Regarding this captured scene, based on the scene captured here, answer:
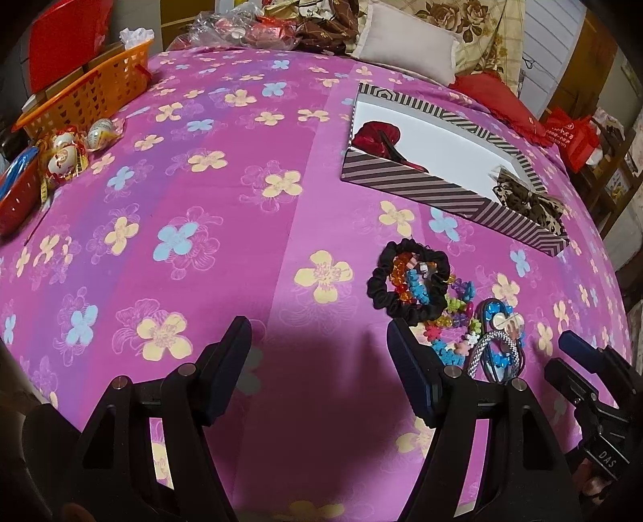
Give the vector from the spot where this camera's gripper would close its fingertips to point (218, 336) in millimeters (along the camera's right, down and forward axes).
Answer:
(-63, 12, 13)

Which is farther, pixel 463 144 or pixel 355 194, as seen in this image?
pixel 463 144

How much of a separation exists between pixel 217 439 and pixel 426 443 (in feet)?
0.44

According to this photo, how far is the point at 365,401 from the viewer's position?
13.4cm

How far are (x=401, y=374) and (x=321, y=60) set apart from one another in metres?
0.69

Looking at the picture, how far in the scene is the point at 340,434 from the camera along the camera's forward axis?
0.400ft

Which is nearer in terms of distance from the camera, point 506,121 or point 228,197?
point 228,197

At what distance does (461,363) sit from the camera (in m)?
0.15

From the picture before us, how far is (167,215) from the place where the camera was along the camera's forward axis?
184 mm

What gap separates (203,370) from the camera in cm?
7.4

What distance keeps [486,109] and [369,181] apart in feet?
2.21

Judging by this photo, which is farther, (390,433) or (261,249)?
(261,249)

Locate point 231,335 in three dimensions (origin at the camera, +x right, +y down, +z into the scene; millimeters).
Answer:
(-36, 30, 96)

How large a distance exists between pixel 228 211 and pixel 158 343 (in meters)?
0.12

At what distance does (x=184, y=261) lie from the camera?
166 millimetres

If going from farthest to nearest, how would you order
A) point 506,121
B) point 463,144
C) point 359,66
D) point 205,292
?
1. point 506,121
2. point 359,66
3. point 463,144
4. point 205,292

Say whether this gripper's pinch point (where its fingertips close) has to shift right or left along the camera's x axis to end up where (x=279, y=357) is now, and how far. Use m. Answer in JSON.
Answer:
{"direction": "left", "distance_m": 0.024}

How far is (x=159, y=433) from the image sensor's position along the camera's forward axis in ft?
0.34

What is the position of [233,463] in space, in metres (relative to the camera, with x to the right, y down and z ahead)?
(-0.050, 0.118, 0.103)

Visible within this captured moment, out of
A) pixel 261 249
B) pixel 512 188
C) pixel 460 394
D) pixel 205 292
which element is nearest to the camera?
pixel 460 394

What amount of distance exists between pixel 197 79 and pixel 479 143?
0.56 m

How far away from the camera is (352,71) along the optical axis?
44.9 centimetres

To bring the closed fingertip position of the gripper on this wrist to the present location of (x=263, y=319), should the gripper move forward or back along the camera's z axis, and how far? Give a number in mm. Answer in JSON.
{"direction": "forward", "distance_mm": 23}

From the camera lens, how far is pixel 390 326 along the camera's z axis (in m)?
0.11

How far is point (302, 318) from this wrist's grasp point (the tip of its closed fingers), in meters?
0.03

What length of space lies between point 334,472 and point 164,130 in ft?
1.31

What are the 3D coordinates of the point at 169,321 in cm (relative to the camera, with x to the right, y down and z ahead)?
(-10.0, 3.9, 14.2)
